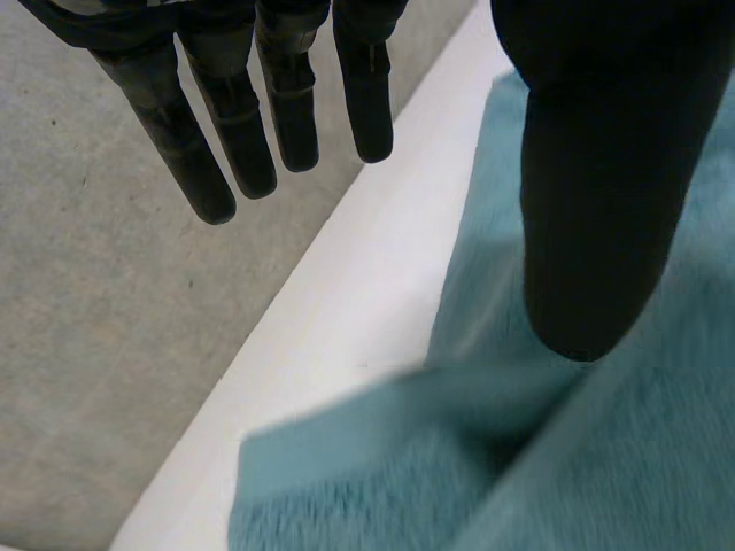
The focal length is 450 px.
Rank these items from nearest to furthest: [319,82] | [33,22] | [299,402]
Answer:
[299,402] < [33,22] < [319,82]

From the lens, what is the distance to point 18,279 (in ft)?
1.62

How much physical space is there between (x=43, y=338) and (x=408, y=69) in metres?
0.58

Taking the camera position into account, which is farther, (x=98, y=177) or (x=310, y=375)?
(x=98, y=177)

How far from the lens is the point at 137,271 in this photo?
21.26 inches

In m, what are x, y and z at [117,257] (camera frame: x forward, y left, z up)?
(0.530, 0.297, 0.026)

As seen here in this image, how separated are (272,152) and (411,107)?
0.20 metres

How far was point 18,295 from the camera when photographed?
49.5cm

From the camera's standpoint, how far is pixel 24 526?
1.719ft

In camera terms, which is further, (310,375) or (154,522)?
(154,522)

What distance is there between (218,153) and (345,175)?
170mm

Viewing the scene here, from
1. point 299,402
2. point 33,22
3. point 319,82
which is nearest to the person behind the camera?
point 299,402

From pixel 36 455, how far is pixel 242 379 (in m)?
0.26

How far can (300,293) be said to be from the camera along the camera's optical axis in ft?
1.75

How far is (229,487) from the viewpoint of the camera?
381 millimetres

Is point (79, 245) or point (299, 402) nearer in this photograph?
point (299, 402)

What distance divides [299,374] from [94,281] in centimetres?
29.6

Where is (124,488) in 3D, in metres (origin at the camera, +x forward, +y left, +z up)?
(0.564, 0.308, -0.264)

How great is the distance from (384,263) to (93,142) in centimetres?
36.9

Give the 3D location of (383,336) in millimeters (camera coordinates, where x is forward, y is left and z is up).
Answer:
(333, -11, -42)

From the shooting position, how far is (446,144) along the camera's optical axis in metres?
0.45

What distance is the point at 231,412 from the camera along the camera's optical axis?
0.48m

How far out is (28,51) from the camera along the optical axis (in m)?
0.47
